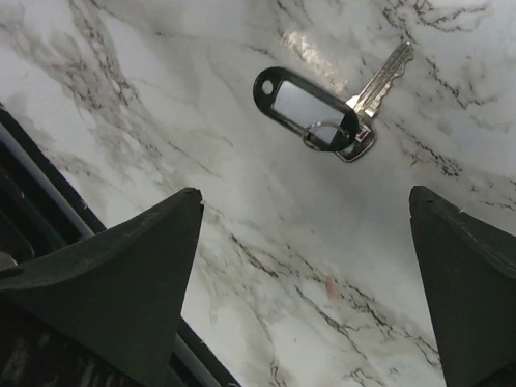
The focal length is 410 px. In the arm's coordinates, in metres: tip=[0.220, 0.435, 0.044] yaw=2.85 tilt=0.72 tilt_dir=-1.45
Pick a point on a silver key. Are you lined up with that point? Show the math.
Silver key: pixel (366, 104)
Spot straight below the gripper: (328, 174)
Offset right in the image ≈ 0.017 m
Offset up in the image ≈ 0.031 m
Image right, in the arm's axes = (cos(yaw), sin(yaw)) = (cos(2.85), sin(2.85)) = (-0.958, 0.287)
Image up, in the arm's axes = (-sin(yaw), cos(yaw)) = (-0.287, -0.958)
Move = offset right × image right + offset up × image up = 0.017 × (-0.958, 0.287) + 0.031 × (-0.287, -0.958) = (-0.025, -0.025) m
Goal = tip + move = (0.220, 0.435) + (-0.025, -0.025) = (0.195, 0.410) m
Distance to move = √((-0.025)² + (-0.025)²) = 0.035 m
Lined up (within 0.02 m)? 0.035 ≥ 0.02, so no
